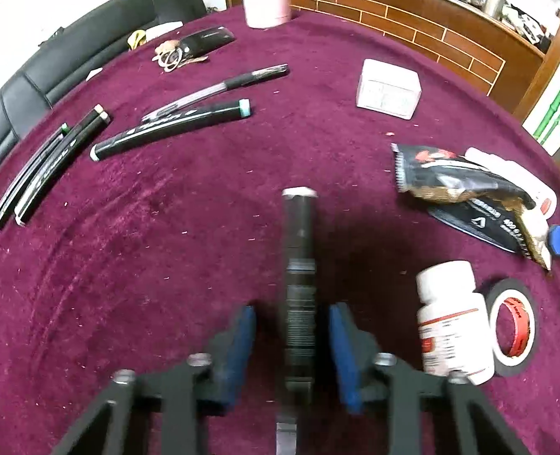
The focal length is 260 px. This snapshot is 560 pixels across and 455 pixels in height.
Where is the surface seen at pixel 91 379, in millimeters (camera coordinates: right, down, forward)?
(-115, 87, 101)

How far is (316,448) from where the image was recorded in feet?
0.28

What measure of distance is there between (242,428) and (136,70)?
15.32 inches

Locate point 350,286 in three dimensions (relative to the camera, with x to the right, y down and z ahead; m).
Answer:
(0.035, 0.029, 0.123)

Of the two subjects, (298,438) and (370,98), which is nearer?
(298,438)

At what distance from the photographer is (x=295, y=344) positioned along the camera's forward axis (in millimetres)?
100

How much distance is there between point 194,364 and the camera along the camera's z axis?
7.2 cm

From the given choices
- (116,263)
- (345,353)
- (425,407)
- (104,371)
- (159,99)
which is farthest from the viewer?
(159,99)

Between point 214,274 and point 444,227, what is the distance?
0.455ft

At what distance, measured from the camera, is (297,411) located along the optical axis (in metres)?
0.09

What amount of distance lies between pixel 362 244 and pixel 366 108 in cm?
12.4

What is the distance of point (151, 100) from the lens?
0.21m

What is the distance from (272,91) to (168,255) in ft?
0.52

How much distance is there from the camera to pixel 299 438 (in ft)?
0.28

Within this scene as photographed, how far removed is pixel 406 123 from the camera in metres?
0.18

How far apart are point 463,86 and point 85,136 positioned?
42.1 cm

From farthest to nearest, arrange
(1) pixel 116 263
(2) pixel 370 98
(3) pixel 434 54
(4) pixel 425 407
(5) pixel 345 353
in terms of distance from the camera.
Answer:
(3) pixel 434 54 → (2) pixel 370 98 → (1) pixel 116 263 → (5) pixel 345 353 → (4) pixel 425 407

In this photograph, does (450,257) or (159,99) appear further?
(159,99)

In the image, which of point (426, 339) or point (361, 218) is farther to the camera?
point (361, 218)

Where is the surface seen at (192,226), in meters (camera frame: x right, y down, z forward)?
(-0.051, -0.001, 0.144)

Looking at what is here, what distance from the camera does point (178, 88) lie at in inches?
8.49

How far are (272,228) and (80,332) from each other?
0.462ft

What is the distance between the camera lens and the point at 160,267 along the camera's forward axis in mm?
133
